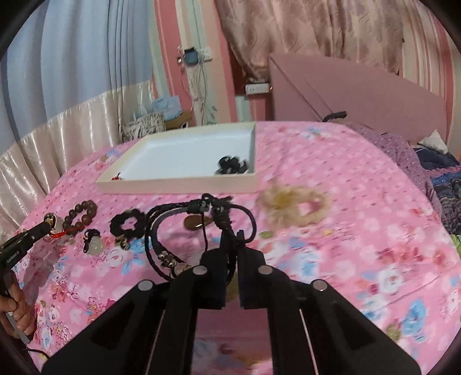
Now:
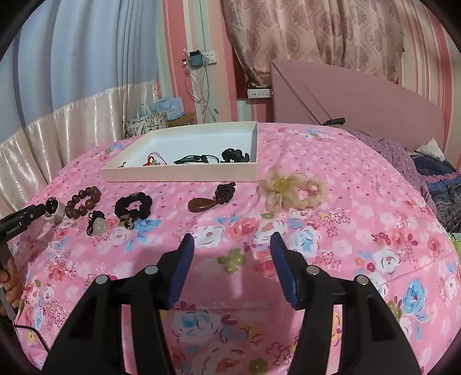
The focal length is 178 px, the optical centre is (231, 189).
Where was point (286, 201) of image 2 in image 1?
[287, 218]
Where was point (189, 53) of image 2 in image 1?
[184, 51]
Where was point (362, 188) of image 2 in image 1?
[368, 196]
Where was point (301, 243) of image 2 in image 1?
[302, 267]
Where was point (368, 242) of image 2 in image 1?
[373, 260]
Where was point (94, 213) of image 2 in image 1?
[89, 231]
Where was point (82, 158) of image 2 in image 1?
[79, 167]
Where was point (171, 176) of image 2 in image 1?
[167, 188]
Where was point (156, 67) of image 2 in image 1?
[151, 67]
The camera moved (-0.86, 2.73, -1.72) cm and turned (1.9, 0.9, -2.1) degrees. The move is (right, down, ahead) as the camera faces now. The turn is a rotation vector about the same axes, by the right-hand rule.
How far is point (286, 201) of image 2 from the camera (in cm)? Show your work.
Match in image 1: (287, 218)
Lens distortion: small
Corrected for the turn = (287, 218) rotated by (-1.9, -0.9, 2.1) degrees = (283, 226)
Shift in y = 226 - 201 = 25 px
Pixels from centre = 226 - 189 = 37 px
Depth = (focal length * move down - pixels from centre * move ahead) / shift = (178 * 2.73 - 37 * (-1.72)) / 25 = (485.94 - (-63.64)) / 25 = 549.58 / 25 = 22.0 cm
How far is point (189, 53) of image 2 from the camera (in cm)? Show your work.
Match in image 1: (184, 51)
Lens distortion: too large to triangulate
Depth by eye ≈ 87.8 cm
